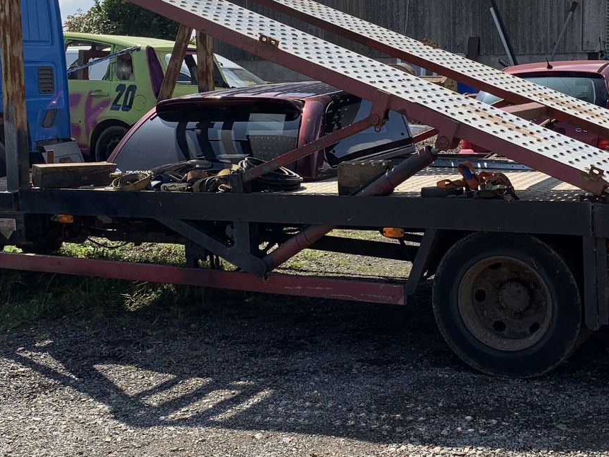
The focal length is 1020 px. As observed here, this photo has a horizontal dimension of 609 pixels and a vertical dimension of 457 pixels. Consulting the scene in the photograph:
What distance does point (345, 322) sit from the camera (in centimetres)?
672

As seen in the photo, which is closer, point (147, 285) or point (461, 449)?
point (461, 449)

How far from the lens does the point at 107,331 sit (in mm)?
6668

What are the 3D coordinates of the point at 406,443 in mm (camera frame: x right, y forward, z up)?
(447, 4546, -941)

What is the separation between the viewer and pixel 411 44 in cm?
714

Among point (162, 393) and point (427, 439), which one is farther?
point (162, 393)

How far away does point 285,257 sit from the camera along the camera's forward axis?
19.0ft

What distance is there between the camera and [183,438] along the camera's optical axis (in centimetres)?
475

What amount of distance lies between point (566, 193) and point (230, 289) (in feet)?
7.80

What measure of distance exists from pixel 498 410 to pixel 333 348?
1494 millimetres

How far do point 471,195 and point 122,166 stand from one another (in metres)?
3.19

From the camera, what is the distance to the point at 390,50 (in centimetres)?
661

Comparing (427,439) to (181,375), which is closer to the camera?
(427,439)

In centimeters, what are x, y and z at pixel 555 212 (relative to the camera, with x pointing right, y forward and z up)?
(121, 491, 8)

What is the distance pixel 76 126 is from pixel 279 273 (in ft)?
26.7

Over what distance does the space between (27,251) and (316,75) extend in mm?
3509

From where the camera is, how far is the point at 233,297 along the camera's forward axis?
7453 mm

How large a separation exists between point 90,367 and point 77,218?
4.17 feet

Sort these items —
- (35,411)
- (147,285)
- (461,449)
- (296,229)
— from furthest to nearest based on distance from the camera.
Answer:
(147,285), (296,229), (35,411), (461,449)

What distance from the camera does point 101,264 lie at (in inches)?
251

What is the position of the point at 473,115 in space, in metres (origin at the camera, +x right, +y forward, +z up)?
(0.88, 5.28, 0.59)

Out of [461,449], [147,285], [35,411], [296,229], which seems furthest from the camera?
[147,285]

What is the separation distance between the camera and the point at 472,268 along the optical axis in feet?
17.3
